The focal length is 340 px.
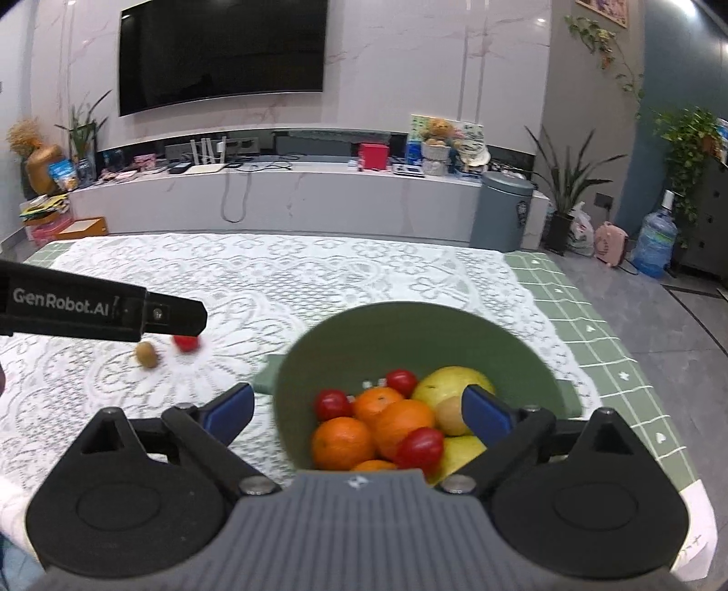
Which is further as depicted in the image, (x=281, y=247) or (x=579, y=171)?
(x=579, y=171)

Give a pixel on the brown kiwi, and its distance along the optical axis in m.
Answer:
[147, 353], 0.294 m

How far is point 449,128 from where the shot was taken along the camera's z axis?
151.3 cm

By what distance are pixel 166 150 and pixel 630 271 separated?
2886 millimetres

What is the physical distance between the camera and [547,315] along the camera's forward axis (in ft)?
1.393

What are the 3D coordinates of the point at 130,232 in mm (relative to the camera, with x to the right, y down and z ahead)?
(-1304, -423, 1598)

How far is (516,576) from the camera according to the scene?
0.032 meters

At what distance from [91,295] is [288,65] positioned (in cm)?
169.8

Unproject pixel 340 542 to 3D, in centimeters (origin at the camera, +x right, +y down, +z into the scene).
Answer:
(-0.3, 3.5, 4.2)

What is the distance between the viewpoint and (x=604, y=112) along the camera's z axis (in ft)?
4.561

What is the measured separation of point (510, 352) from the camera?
25.1cm

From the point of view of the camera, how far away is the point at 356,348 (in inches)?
10.93

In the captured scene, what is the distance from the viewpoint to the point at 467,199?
152.5 cm

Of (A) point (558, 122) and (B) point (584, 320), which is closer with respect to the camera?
(B) point (584, 320)

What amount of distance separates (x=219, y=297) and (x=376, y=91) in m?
1.518

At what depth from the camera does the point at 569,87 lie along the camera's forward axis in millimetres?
1351

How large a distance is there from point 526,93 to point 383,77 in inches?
30.80

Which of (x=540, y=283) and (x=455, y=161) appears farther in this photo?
(x=455, y=161)
